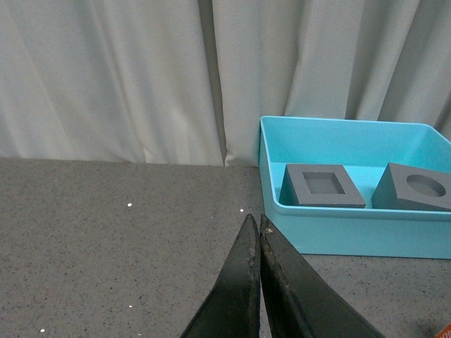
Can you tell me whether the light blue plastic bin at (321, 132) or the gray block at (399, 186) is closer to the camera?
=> Should be the gray block.
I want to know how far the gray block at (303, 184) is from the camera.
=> The depth is 392 mm.
